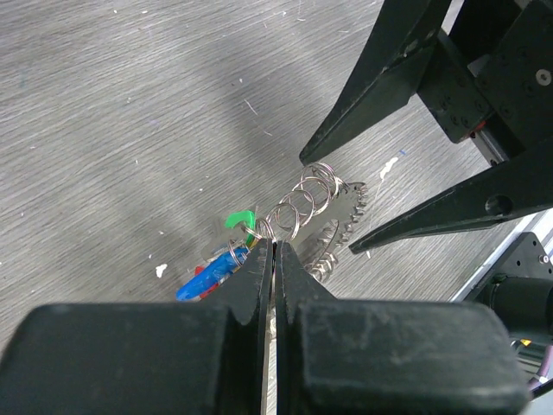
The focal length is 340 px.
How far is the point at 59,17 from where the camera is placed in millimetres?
246

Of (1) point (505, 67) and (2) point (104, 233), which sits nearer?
(1) point (505, 67)

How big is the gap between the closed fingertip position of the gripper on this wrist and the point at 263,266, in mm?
41

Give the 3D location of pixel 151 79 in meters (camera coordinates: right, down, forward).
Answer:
(-0.098, -0.101, 0.265)

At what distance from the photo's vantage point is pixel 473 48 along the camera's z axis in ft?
0.484

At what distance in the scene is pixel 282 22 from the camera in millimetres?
318

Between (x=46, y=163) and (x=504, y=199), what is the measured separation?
10.48 inches

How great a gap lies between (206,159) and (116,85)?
8.7 centimetres

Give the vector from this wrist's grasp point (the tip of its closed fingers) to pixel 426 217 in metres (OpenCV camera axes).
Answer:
(0.069, -0.013, 0.000)

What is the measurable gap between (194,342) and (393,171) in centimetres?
34.1

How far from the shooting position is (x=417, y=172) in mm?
357

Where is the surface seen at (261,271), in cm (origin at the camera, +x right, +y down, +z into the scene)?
(-0.5, 1.9, 10.5)

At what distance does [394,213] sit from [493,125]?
18.2cm

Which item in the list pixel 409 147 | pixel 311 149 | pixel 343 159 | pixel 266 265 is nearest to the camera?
pixel 266 265

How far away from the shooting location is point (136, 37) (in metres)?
0.265

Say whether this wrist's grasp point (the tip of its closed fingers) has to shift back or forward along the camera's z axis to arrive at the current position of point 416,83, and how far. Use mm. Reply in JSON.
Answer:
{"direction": "forward", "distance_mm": 29}

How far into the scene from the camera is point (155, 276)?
24.7cm

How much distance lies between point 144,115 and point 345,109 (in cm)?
16.5

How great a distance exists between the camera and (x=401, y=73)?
6.22 inches

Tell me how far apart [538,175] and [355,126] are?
91mm

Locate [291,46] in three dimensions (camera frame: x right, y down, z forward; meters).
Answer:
(0.014, -0.154, 0.319)

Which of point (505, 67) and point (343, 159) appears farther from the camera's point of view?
point (343, 159)

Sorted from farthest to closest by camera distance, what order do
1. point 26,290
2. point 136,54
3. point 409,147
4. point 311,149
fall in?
point 409,147 → point 136,54 → point 26,290 → point 311,149

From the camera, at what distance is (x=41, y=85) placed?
0.773 feet

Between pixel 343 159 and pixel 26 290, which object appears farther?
pixel 343 159

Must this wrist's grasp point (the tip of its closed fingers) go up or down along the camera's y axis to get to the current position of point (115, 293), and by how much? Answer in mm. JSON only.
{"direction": "down", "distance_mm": 42}

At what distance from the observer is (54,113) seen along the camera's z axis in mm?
236
